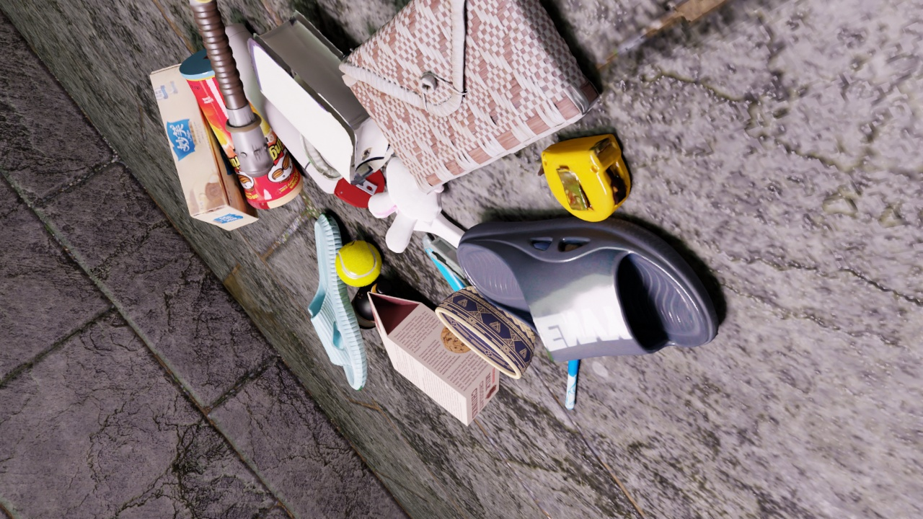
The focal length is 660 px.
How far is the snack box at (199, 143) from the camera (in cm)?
95.4
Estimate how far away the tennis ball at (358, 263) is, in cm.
93.4
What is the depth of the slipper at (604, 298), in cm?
54.4
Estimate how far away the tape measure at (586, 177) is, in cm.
46.8
